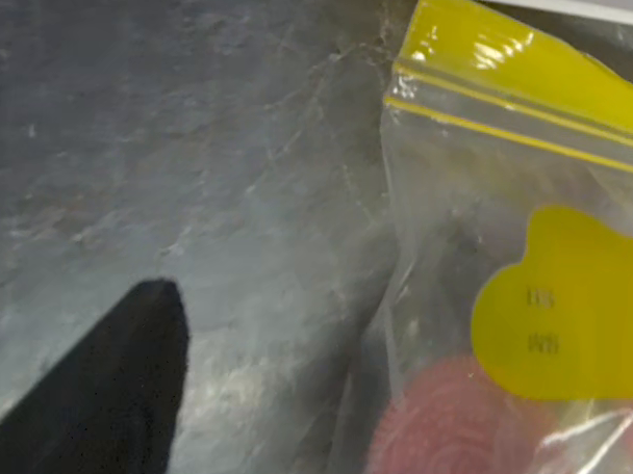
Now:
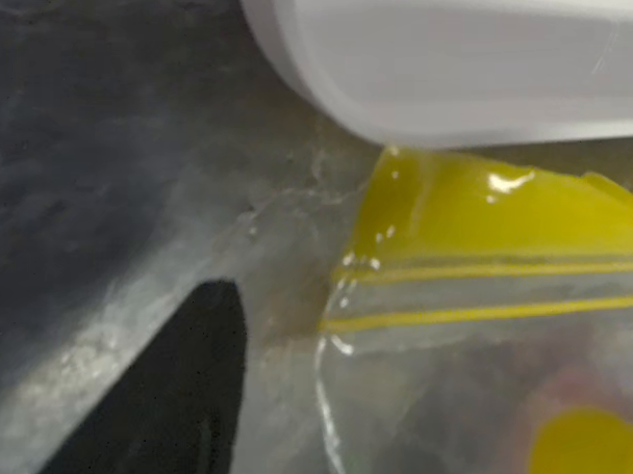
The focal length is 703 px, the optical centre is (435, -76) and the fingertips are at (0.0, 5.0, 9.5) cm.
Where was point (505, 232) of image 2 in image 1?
[518, 78]
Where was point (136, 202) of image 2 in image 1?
[266, 31]
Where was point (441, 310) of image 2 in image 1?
[471, 120]
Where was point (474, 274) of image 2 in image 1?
[494, 103]
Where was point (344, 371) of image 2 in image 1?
[403, 137]
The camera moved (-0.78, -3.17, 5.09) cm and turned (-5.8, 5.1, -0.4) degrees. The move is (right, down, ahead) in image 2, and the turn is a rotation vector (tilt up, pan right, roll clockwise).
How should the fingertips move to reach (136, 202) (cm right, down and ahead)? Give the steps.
Same point in image 1: (266, 31)
Lens distortion: small
Without the rotation = (266, 31) rotated by (5.8, -5.1, 0.4) degrees = (200, -41)
Parallax in y = -41 - 202 = -243 px
Pixels from centre = -41 - (-76) = 35 px
Depth = (focal length · move down - pixels from centre · move ahead) / parallax = (703 · (-3.17) - 35 · 5.09) / (-243) = (-2228.51 - 178.15) / (-243) = -2406.66 / (-243) = 9.9 cm
Right of the camera ≈ -4.2 cm
Down from the camera ≈ 3.7 cm
From the fingertips = (right, down, depth) - fingertips = (-4.2, 3.7, 9.9) - (0.0, 5.0, 9.5) = (-4.2, -1.3, 0.4) cm
Between the fingers? maybe
